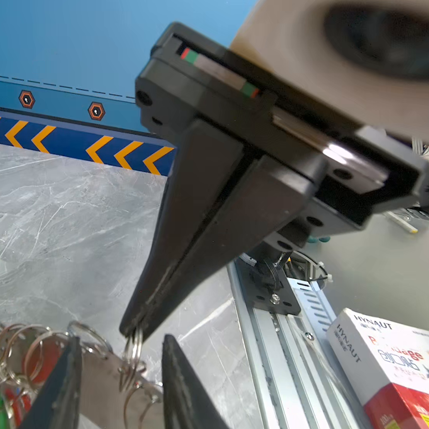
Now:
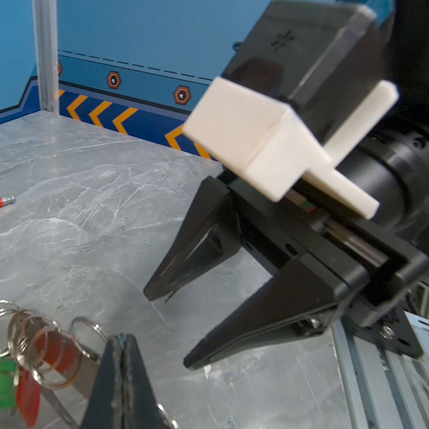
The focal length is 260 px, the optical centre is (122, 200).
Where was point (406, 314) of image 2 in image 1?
[288, 280]
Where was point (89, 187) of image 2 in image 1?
[7, 213]
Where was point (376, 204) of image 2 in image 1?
moved
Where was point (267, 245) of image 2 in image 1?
moved
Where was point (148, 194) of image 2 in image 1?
[71, 211]
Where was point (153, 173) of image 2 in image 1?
[75, 190]
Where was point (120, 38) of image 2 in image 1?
[27, 58]
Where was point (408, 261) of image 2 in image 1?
moved
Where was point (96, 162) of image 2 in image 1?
[13, 185]
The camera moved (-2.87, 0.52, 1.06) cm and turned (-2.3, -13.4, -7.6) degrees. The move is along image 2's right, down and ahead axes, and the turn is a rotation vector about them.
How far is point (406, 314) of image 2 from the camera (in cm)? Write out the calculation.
Same point in image 1: (288, 280)
Lens distortion: small, but non-square pixels can throw off triangulation
Depth ≈ 31.4 cm
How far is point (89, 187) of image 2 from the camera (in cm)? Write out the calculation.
Same point in image 1: (7, 213)
Lens distortion: small
With the camera's turn undone = (7, 213) rotated by (2.3, 13.4, 7.6) degrees = (74, 192)
Disparity in x = 74 − 89 = -15 px
Pixels from centre = 74 − 122 = -48 px
Depth = (focal length × move right − pixels from centre × move ahead) / disparity = (260 × (-2.87) − (-48) × 1.06) / (-15) = (-746.2 − (-50.88)) / (-15) = -695.32 / (-15) = 46.4 cm
